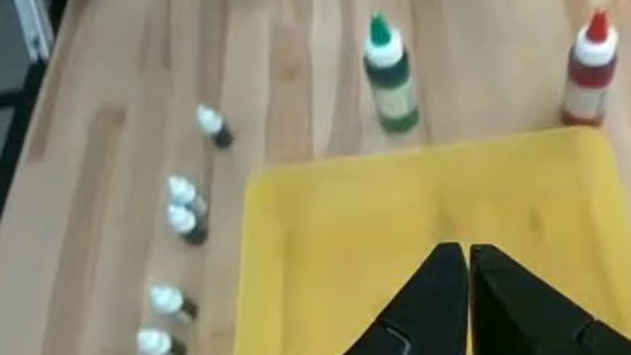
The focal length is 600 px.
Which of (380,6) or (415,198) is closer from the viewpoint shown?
(415,198)

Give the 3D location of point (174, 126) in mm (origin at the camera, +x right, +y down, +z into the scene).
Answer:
(-124, -47, 576)

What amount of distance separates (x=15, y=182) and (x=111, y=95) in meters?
0.11

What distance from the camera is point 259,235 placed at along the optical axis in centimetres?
47.0

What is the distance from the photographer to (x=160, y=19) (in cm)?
65.8

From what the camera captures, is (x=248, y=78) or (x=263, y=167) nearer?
(x=263, y=167)

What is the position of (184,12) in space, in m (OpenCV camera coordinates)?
(-0.133, -0.173, 0.657)

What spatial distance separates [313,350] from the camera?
43.3 centimetres

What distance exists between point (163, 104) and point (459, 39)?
284 millimetres

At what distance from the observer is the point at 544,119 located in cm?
48.4

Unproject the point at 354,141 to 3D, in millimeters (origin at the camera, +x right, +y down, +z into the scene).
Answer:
(35, -31, 520)

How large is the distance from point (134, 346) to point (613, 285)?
1.157 ft

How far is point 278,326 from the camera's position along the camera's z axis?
1.478 ft

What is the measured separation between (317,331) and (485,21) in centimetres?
32.4

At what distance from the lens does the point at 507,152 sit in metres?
0.43

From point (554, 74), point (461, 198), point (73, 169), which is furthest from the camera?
point (73, 169)

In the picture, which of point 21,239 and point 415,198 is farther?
point 21,239

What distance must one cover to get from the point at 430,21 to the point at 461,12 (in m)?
0.03

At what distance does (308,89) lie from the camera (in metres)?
0.56

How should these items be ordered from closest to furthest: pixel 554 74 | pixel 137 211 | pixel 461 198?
pixel 461 198 → pixel 554 74 → pixel 137 211

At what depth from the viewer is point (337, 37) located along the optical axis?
586mm

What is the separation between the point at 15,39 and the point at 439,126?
1.99 metres

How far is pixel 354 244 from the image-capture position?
46.8cm
